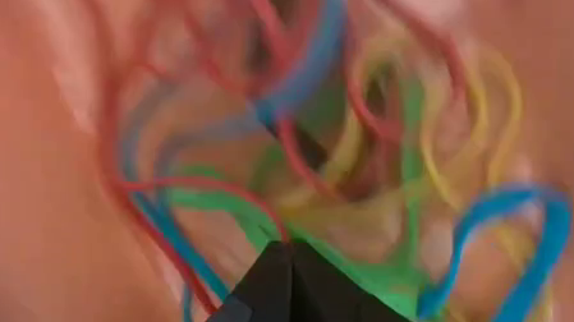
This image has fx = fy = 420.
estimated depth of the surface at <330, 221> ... 11.7cm.
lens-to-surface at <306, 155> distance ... 11.5cm.
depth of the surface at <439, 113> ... 11.2cm.
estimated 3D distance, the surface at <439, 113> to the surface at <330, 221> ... 4.0cm.
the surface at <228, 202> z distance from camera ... 12.1cm.
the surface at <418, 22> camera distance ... 10.8cm.
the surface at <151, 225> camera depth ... 12.6cm.
